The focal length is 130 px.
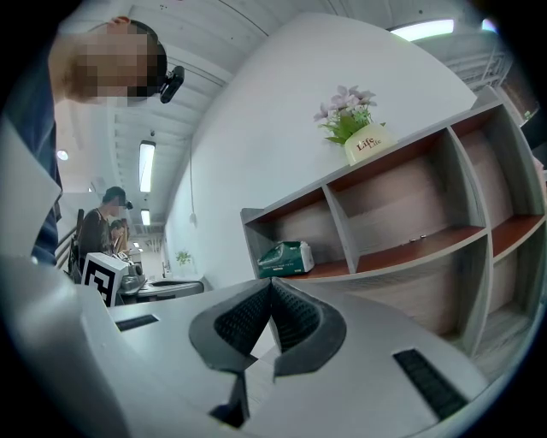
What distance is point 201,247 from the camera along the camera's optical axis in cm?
117.9

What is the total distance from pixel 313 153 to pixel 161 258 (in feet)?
16.069

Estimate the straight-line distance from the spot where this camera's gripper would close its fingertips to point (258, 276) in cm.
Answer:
36.3

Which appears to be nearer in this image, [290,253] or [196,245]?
[290,253]

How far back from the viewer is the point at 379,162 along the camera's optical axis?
21.8 cm

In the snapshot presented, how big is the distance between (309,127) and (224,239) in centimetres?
81.9

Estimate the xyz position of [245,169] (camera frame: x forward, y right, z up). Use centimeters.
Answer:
(67.7, -15.3, 26.1)

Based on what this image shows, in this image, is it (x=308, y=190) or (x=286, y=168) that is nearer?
(x=308, y=190)

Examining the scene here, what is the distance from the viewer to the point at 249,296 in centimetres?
7.7

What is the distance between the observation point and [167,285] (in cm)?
19.1

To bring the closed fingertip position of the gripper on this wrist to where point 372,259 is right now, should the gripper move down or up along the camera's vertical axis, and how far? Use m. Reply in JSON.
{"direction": "down", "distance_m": 0.053}

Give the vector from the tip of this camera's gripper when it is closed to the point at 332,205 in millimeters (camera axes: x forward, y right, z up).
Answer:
(165, 136, 79)

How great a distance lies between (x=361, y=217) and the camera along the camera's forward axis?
0.335 meters

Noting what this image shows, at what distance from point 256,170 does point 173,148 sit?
1947 mm

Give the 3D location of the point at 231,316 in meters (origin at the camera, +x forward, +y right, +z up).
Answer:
(0.061, -0.024, -0.057)

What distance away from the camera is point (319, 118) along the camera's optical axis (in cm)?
28.9

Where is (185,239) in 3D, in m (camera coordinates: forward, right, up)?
(1.593, -1.241, -0.305)

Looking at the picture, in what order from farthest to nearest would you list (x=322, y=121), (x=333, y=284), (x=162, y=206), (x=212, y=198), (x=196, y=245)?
(x=162, y=206)
(x=196, y=245)
(x=212, y=198)
(x=333, y=284)
(x=322, y=121)

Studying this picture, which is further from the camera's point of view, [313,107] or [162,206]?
[162,206]

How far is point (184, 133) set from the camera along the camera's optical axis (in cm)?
141.6

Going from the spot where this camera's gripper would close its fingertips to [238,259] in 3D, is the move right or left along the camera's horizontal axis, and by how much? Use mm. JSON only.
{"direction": "left", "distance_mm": 213}

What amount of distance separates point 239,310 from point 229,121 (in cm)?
112.1

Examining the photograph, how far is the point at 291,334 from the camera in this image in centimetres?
7.6

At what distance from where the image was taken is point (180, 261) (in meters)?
1.852

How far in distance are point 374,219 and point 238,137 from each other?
83.1 centimetres

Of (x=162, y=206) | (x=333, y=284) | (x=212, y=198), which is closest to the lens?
(x=333, y=284)

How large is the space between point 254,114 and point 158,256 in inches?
185.85
